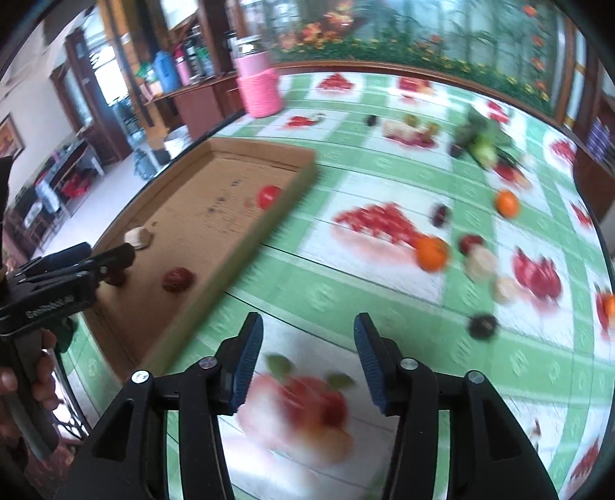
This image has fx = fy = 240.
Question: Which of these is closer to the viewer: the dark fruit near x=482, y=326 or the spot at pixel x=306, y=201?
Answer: the dark fruit near x=482, y=326

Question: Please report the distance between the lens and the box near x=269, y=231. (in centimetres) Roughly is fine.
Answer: 23 centimetres

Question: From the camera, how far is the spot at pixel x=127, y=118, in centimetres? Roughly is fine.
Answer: 277 centimetres

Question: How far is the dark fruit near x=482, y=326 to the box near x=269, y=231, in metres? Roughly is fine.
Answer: 0.21 metres

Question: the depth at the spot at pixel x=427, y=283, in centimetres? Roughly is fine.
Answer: 18 centimetres

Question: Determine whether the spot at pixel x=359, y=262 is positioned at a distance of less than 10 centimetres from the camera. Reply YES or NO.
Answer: NO

